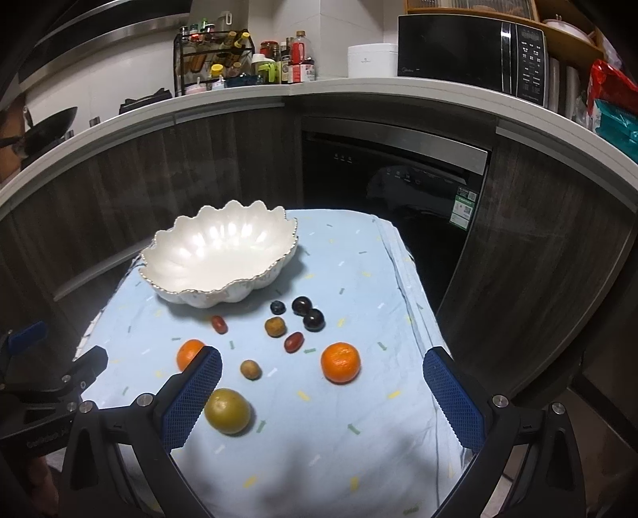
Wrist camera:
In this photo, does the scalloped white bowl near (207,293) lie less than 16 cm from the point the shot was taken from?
Nope
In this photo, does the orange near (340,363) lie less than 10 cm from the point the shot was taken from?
Nope
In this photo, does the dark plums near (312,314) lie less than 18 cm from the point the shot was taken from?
Nope
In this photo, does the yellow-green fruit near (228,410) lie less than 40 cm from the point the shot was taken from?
Yep
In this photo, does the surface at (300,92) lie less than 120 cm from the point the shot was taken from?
Yep
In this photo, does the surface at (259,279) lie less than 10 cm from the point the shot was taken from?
Nope
